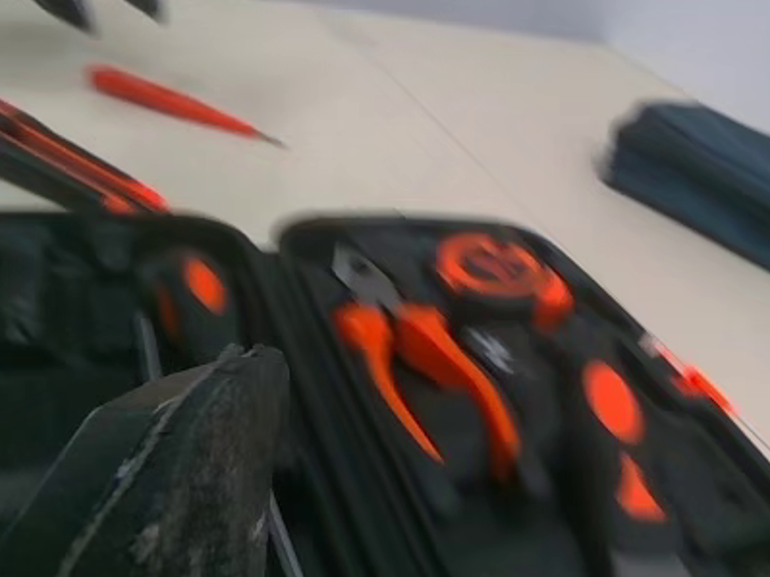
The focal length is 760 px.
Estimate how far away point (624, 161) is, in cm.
58.1
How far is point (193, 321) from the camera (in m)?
0.262
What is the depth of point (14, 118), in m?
0.367
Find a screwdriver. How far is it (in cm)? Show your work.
Pixel: (114, 83)
Endpoints: (90, 74), (266, 133)
Apparent size = sqrt((266 - 90)^2 + (133 - 74)^2) = 186 px
Actual size ≈ 10.7 cm
Depth = focal length * actual size / apparent size = 760 * 10.7 / 186 = 43.7 cm
